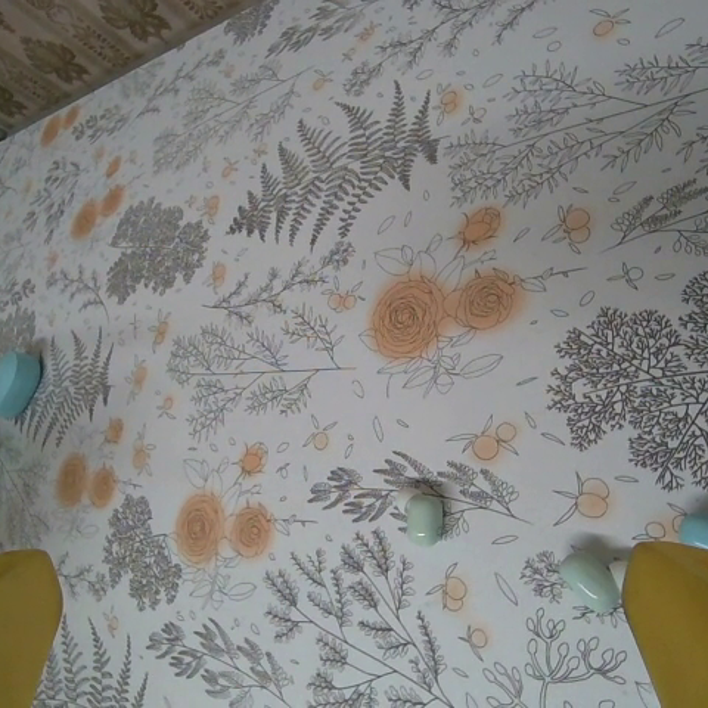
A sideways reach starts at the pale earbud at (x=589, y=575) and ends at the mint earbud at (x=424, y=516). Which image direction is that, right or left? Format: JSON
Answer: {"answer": "left"}
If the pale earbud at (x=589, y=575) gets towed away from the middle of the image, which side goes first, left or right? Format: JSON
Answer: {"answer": "right"}
